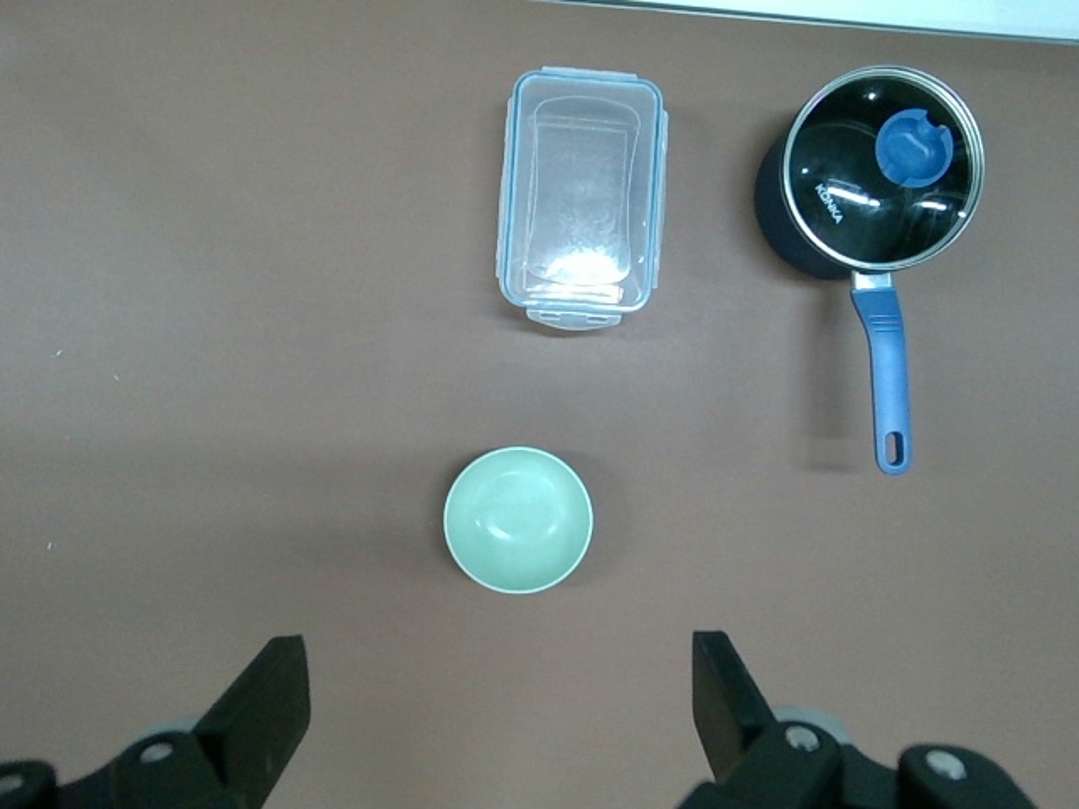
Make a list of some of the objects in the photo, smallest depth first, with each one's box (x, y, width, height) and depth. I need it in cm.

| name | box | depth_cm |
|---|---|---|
| blue saucepan | [755, 66, 230, 408] | 56.5 |
| clear plastic food container | [497, 67, 171, 263] | 59.6 |
| mint green bowl | [443, 447, 150, 146] | 63.2 |

